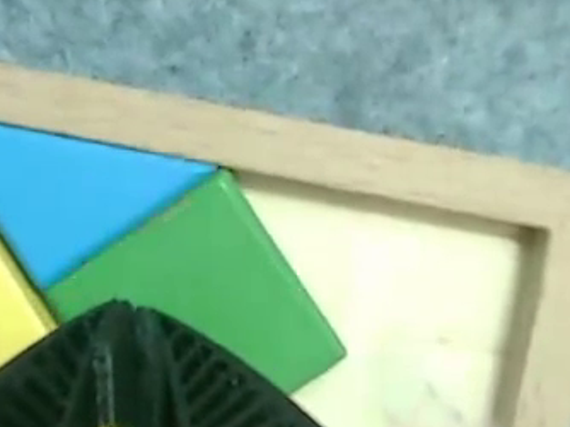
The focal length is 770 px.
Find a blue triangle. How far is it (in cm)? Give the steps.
Location: (58, 195)
Opposite edges: (43, 289), (72, 138)
Size in the image = sqrt((72 - 43)**2 + (289 - 138)**2) = 154 px
Real size ~ 2.5 cm
Depth = focal length * real size / size in the image = 770 * 2.5 / 154 = 12.5 cm
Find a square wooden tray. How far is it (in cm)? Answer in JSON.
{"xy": [454, 263], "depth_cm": 12.8}
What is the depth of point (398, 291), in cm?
12.9
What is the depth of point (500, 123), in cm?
12.9
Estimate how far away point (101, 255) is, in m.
0.126
